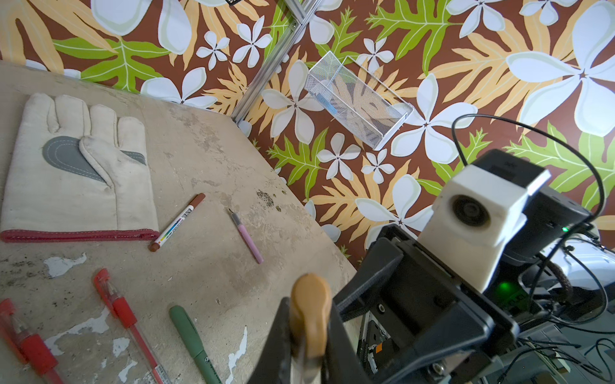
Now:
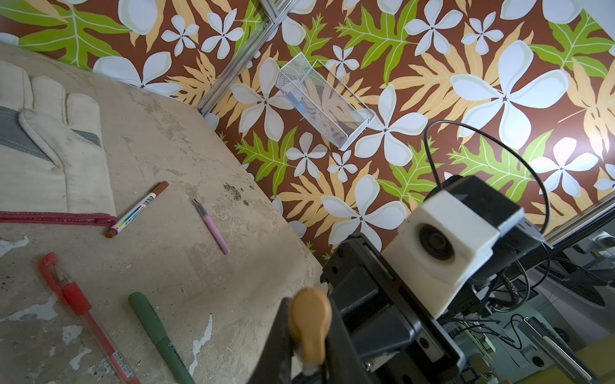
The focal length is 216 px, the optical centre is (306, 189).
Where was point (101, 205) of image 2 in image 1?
[145, 220]
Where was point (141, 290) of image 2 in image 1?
[180, 303]
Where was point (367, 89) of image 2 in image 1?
[403, 81]
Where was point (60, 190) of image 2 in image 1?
[111, 208]
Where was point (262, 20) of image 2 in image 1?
[290, 22]
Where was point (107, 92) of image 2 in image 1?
[151, 111]
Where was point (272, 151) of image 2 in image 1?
[303, 154]
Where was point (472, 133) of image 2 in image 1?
[536, 121]
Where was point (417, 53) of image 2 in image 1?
[462, 34]
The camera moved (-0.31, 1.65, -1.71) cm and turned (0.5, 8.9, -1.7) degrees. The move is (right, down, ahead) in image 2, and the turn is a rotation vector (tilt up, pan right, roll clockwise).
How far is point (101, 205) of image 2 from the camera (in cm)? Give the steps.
In image 1: (145, 220)
Lens distortion: small
Without the rotation = (145, 220) rotated by (-0.5, -8.9, 1.7) degrees = (84, 221)
Shift in x = 84 - 101 = -17 px
Pixels from centre = 84 - 306 = -222 px
Depth = (focal length * move right - pixels from centre * move ahead) / shift = (216 * (-0.31) - (-222) * (-1.71)) / (-17) = (-66.96 - 379.62) / (-17) = -446.58 / (-17) = 26.3 cm
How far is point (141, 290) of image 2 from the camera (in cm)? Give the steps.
In image 1: (180, 303)
Lens distortion: small, but non-square pixels can throw off triangulation
Estimated depth ≈ 25.6 cm
